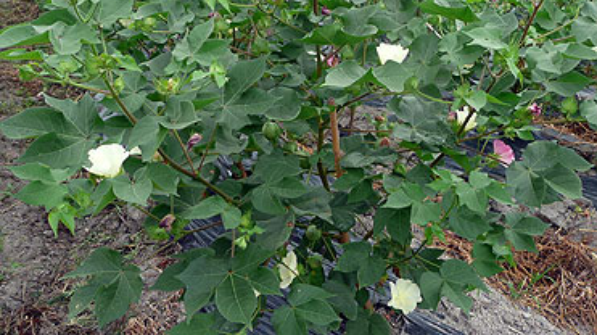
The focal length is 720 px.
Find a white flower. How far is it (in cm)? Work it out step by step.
Pixel: (108, 160)
Edges: (86, 168), (137, 147)
Span in the image = sqrt((137 - 86)**2 + (168 - 147)**2) = 55 px
Real span ~ 8.5 cm
Distance = focal length * real span / span in the image = 720 * 8.5 / 55 = 111.3 cm
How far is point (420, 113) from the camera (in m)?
1.299
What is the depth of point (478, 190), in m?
1.196
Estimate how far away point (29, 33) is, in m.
1.086
